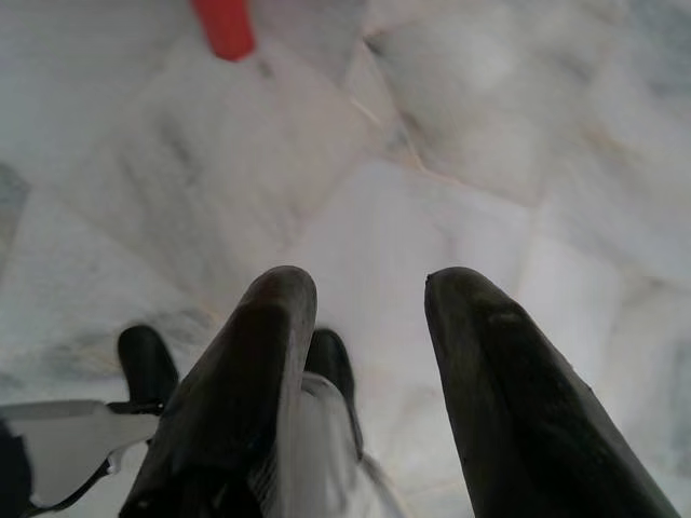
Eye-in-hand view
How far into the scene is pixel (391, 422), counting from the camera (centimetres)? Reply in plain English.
The distance between the lens and pixel (391, 422) is 62.2 centimetres.
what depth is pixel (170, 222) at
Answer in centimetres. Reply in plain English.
From the lens, pixel (170, 222) is about 63.3 centimetres away.
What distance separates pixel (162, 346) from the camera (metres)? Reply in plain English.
From the viewpoint of this photo, pixel (162, 346) is 0.629 metres away.
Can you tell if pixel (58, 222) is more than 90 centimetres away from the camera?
No
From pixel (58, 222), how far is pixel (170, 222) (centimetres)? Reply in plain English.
As the crow flies, pixel (58, 222) to pixel (170, 222) is 16.7 centimetres.
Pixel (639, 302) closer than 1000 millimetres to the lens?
Yes
